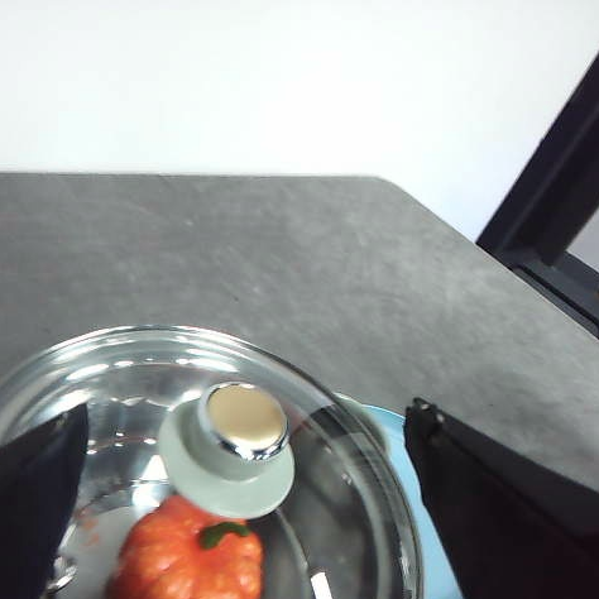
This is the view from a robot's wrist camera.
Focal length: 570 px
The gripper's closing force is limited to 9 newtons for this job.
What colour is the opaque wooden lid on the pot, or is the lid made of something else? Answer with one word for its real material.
Glass

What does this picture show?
A clear lid with a pale round knob covers a metal pot holding an orange-red pumpkin, on a grey table between two dark gripper fingers.

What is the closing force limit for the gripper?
The closing force limit is 9 newtons.

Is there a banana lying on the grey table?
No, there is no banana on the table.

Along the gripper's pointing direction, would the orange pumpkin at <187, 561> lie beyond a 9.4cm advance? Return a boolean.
true

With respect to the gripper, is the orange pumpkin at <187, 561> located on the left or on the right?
left

